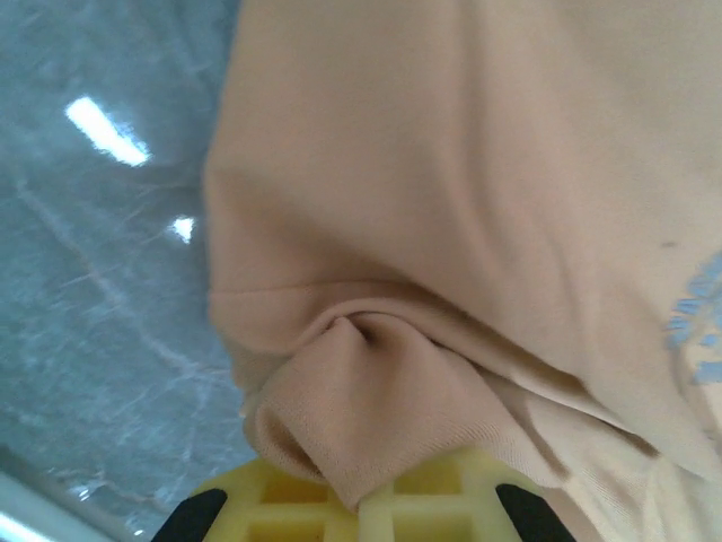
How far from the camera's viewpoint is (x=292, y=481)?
0.220 ft

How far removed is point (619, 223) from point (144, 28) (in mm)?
102

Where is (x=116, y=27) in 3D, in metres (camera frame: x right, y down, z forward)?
(-0.041, -0.042, 0.075)

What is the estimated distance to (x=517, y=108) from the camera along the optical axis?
0.275ft

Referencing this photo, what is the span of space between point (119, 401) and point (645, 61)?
135mm

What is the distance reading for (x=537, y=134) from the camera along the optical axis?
8.7 centimetres

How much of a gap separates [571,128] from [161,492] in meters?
0.135

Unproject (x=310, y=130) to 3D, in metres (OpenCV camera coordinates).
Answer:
(-0.008, -0.026, 0.082)

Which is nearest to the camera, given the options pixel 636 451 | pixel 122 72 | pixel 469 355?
pixel 122 72

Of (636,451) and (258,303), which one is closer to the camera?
(258,303)

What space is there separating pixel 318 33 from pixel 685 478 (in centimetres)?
15.9

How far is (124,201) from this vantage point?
8.7cm

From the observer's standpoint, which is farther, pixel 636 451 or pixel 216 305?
pixel 636 451

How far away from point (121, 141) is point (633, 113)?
0.328 ft

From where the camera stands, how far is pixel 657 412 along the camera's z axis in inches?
4.76

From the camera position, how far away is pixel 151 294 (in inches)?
3.77

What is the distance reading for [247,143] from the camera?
0.267ft

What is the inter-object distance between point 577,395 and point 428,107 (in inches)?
3.24

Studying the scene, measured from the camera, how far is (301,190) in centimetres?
8.4

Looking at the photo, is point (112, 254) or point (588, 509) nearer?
point (112, 254)

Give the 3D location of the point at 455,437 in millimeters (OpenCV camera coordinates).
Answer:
(17, 27, 73)

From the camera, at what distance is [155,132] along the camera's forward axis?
3.24 inches

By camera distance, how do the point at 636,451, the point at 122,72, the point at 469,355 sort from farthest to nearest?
the point at 636,451, the point at 469,355, the point at 122,72
